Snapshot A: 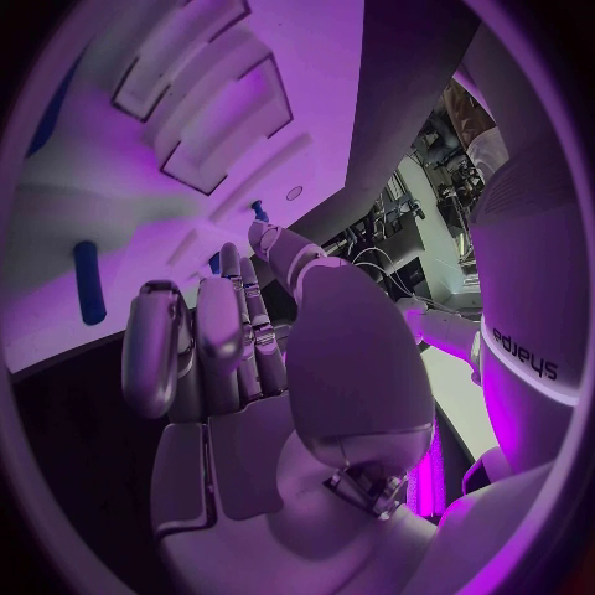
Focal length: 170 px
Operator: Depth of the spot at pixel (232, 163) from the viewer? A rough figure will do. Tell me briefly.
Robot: Roughly 8 cm from the viewpoint.
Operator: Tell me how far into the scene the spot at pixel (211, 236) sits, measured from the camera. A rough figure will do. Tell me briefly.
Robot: About 16 cm.
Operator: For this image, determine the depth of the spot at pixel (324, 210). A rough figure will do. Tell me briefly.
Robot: It's 32 cm away.
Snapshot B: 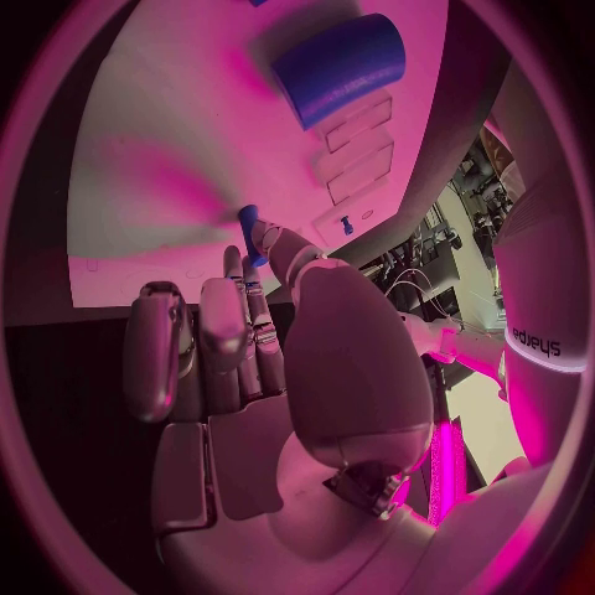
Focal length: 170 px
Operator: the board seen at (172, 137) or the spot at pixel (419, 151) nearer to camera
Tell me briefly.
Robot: The closer one is the board seen at (172, 137).
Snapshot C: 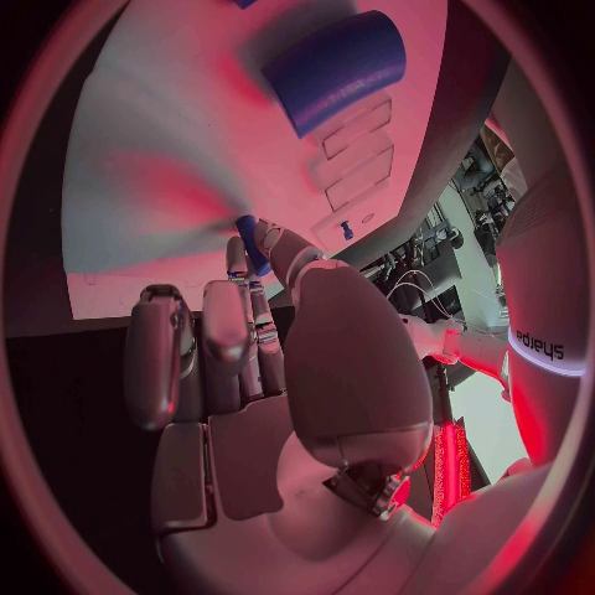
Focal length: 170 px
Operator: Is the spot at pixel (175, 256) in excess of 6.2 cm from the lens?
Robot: yes
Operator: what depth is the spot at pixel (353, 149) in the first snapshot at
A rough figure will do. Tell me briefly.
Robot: Close to 17 cm.
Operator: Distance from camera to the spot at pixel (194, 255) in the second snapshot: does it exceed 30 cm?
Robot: no
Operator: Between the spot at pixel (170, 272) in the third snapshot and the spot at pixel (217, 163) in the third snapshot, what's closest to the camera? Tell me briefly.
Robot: The spot at pixel (217, 163) in the third snapshot is the nearer one.
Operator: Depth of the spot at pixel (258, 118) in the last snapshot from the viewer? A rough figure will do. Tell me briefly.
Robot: About 7 cm.
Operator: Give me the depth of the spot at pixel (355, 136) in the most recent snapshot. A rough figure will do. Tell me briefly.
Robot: About 9 cm from the camera.
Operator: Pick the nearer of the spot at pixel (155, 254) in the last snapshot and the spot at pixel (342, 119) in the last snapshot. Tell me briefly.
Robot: the spot at pixel (342, 119) in the last snapshot
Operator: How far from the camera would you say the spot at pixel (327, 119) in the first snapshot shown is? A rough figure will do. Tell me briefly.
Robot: 11 cm from the camera.
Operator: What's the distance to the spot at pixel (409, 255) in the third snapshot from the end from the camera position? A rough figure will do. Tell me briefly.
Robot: Close to 132 cm.
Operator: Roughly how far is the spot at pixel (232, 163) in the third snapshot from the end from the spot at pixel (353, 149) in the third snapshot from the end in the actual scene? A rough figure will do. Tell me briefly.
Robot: Just about 16 cm.
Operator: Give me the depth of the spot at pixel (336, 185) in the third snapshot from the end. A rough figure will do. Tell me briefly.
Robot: 23 cm or so.
